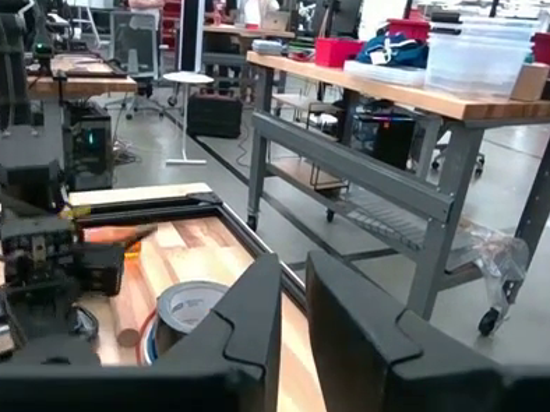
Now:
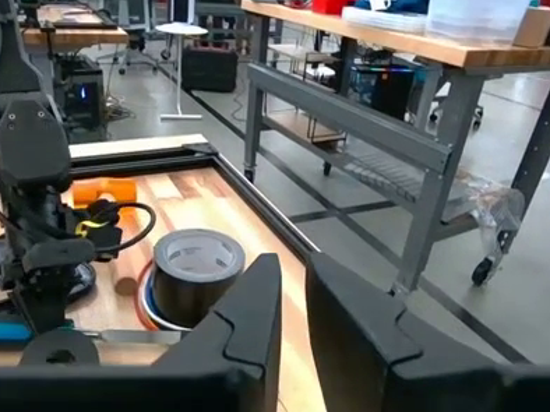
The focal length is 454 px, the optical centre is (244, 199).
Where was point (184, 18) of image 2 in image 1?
[192, 67]
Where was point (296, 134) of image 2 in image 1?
[299, 181]
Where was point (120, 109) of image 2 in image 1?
[127, 154]
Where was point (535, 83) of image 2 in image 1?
[534, 132]
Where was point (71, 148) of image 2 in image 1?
[78, 195]
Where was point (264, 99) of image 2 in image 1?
[268, 147]
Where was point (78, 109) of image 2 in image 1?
[86, 154]
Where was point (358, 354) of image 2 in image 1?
on the gripper
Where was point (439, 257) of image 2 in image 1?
[444, 307]
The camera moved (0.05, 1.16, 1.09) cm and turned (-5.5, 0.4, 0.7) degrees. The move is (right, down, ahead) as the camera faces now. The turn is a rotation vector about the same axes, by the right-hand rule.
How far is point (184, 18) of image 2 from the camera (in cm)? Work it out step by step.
Same point in image 1: (192, 67)
Lens distortion: small
Without the rotation = (192, 67) rotated by (5.5, -0.4, -0.7) degrees = (185, 19)
Shift in x = 185 − 184 = 1 px, too small to triangulate
Depth by eye ≈ 341.4 cm
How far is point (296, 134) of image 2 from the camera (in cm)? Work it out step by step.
Same point in image 1: (299, 181)
Lens distortion: small
Without the rotation = (299, 181) rotated by (5.5, -0.4, -0.7) degrees = (296, 136)
Shift in y = 136 − 134 = 2 px, too small to triangulate
Depth by eye ≈ 219.3 cm
